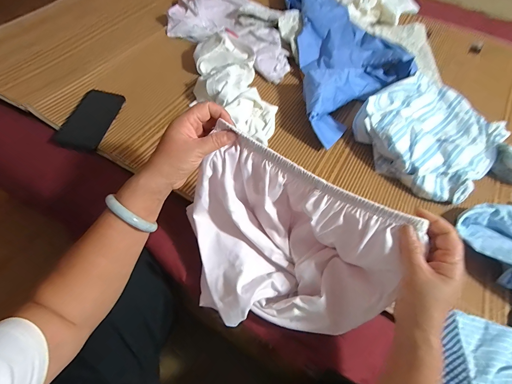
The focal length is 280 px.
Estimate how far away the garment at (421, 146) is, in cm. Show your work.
Opposite edges: (365, 100), (487, 172)
Actual size ≈ 32.2 cm
Size in the image = sqrt((487 - 365)^2 + (172 - 100)^2) = 142 px
Distance = focal length * actual size / size in the image = 280 * 32.2 / 142 = 63.5 cm
